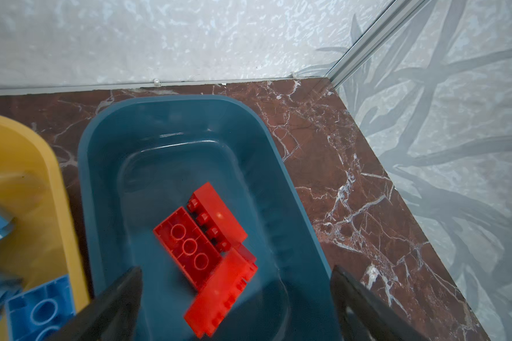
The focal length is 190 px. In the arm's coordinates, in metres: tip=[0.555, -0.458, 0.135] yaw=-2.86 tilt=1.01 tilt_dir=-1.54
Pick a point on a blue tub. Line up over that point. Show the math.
Blue tub: pixel (103, 174)
Spot straight below the gripper: (197, 280)
Gap right in the picture ≈ -0.085 m
Gap up in the picture ≈ 0.073 m
Picture right, in the arm's axes = (cos(yaw), sin(yaw)) = (cos(-2.86), sin(-2.86)) = (-0.961, -0.278)
Picture up, in the arm's axes = (-sin(yaw), cos(yaw)) = (0.278, -0.961)
Move = gap right × picture right + gap up × picture up = -0.085 × (-0.961, -0.278) + 0.073 × (0.278, -0.961) = (0.102, -0.047) m
Target = tip + move = (0.555, -0.458) + (0.102, -0.047) = (0.657, -0.505) m
Length of the move = √(0.102² + (-0.047)²) = 0.112 m
Lined up before the move (within 0.02 m)? 0.112 ≥ 0.02, so no
